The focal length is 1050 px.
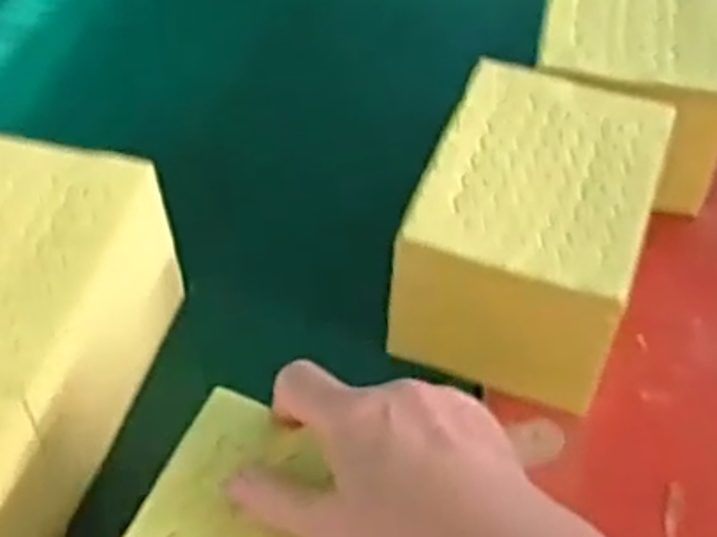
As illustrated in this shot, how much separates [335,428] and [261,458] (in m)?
0.059

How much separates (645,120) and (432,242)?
0.162 m

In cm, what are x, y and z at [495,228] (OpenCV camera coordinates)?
(7.2, -2.1, 55.6)

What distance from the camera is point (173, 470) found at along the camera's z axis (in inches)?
17.91

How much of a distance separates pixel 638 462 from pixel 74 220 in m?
0.336

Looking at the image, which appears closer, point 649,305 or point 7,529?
point 7,529

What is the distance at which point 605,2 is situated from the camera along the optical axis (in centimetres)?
70.2

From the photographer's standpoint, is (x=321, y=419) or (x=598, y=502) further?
(x=598, y=502)

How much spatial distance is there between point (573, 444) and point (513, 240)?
0.131 metres

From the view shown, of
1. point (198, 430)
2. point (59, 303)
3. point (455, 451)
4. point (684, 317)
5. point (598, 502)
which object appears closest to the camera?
point (455, 451)

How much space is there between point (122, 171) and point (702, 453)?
0.358 meters

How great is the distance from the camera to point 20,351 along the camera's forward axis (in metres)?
0.492

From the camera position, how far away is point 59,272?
0.527m

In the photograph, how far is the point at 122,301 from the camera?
571 millimetres

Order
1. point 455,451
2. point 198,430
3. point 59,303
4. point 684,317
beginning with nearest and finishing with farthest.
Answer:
point 455,451 < point 198,430 < point 59,303 < point 684,317

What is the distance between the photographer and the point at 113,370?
577 mm

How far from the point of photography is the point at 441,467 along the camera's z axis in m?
0.397

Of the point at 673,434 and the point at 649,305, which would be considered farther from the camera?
the point at 649,305

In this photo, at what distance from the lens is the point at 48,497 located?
0.525 m

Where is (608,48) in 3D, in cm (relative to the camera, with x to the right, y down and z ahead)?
(15.5, -13.7, 66.8)

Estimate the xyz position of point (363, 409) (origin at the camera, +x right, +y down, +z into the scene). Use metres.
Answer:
(0.002, 0.056, 0.415)

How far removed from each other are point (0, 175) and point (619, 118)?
35.0 centimetres

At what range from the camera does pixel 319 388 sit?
439 millimetres
